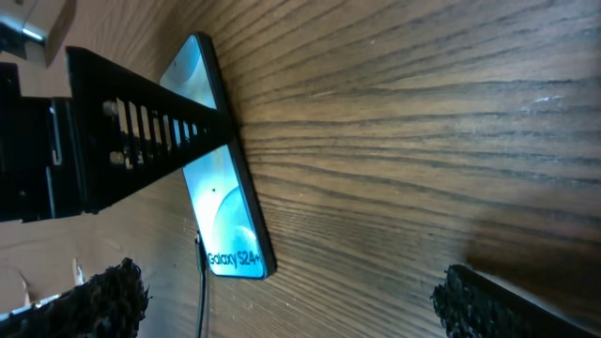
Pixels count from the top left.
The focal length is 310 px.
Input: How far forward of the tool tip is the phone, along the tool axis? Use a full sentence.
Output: Projected onto the approach axis, the distance from the fingertips to the phone comes to 8.6 cm.
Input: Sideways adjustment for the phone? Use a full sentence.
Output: The left/right gap between the gripper fingers and the phone measures 4.0 cm to the left.
